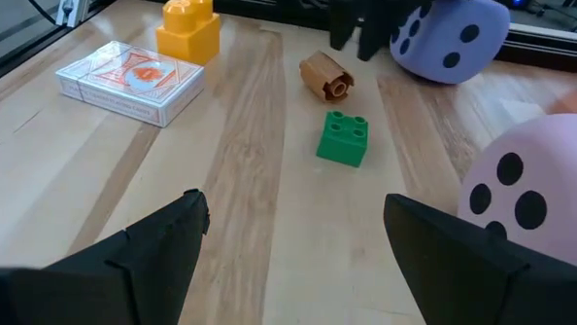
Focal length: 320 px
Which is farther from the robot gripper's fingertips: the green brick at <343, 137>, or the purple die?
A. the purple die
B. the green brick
A
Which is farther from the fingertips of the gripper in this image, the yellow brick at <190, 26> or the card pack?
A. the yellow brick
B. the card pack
A
